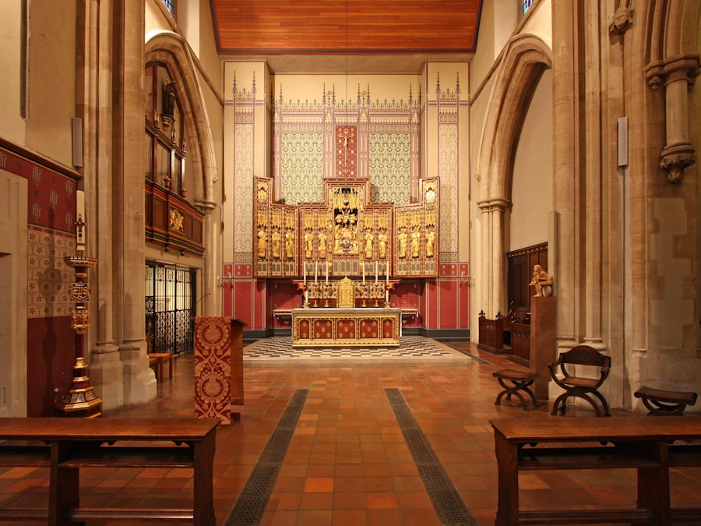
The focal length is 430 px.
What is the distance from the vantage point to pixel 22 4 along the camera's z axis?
185 inches

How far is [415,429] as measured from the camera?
4.91 meters

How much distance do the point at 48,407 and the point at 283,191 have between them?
10414 mm

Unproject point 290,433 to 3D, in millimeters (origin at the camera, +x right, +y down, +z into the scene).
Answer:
(-660, 1889, 4777)

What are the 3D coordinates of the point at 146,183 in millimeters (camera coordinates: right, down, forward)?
(-3808, -1480, 8011)

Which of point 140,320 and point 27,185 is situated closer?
point 27,185

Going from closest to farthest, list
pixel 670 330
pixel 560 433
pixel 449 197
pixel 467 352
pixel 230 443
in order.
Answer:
pixel 560 433, pixel 230 443, pixel 670 330, pixel 467 352, pixel 449 197

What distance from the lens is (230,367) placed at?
17.0 ft

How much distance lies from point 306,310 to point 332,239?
3.42 meters

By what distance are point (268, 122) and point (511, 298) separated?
9421 mm

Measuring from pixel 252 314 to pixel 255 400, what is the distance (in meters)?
7.69

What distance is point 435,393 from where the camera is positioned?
6.61 m

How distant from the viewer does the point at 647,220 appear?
5.53 meters

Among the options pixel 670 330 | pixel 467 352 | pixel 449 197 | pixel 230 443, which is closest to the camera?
pixel 230 443

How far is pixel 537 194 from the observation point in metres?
10.7

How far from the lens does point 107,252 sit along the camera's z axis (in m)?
5.76

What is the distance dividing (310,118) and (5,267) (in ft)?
37.8

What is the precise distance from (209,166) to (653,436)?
40.5 feet

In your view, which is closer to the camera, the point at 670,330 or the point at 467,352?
the point at 670,330

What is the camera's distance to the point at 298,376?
311 inches

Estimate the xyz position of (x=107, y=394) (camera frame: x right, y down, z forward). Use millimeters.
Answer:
(-3146, 1701, 5555)

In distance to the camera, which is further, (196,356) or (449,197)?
(449,197)

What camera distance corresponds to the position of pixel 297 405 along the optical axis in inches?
234
